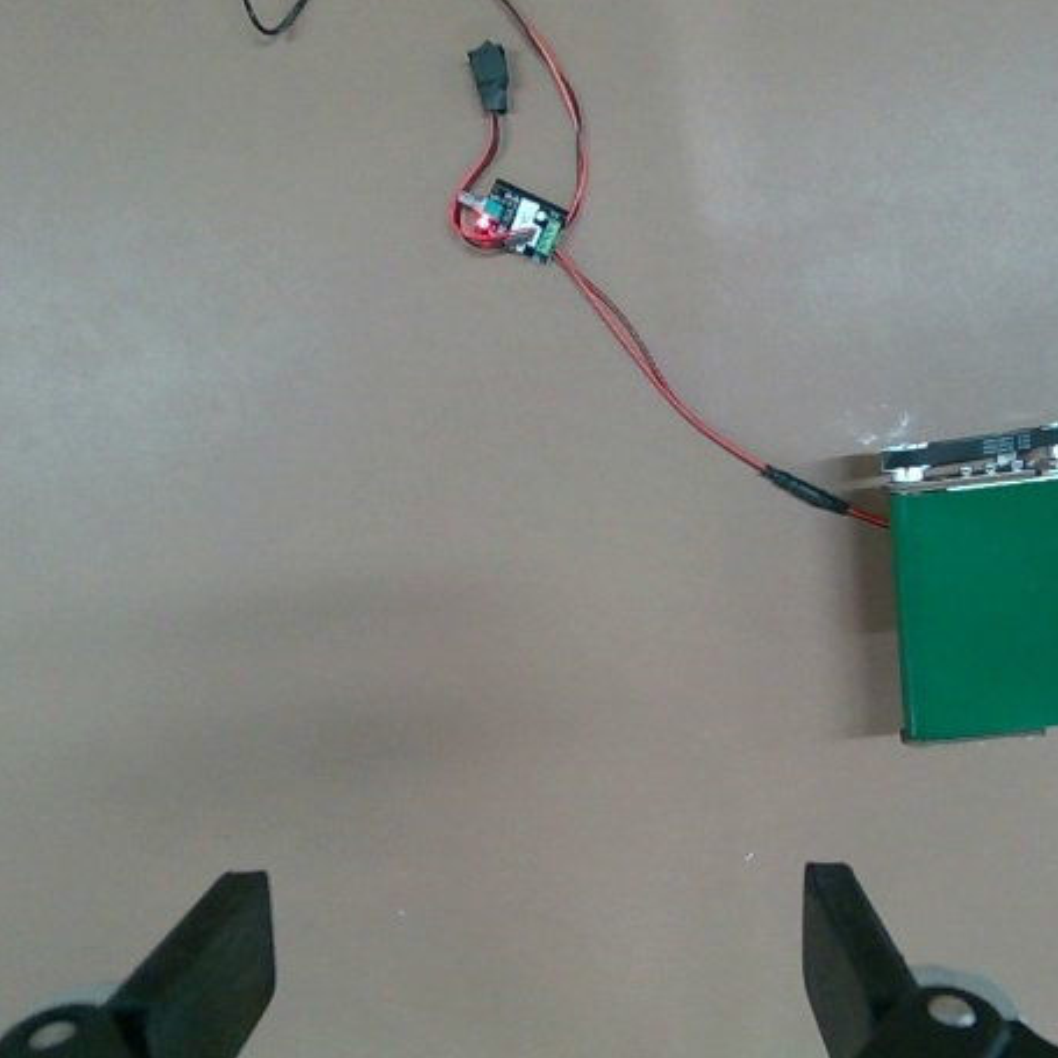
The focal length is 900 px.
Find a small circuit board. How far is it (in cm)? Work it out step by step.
Location: (517, 212)
Endpoints: (483, 202), (556, 239)
Span in pixels = √((556 − 483)² + (239 − 202)²) = 82 px
Actual span ≈ 5.0 cm
Depth = focal length × actual span / span in pixels = 900 × 5.0 / 82 = 54.9 cm
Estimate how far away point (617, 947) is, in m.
0.637
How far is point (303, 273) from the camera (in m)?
0.566
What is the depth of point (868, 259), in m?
0.553
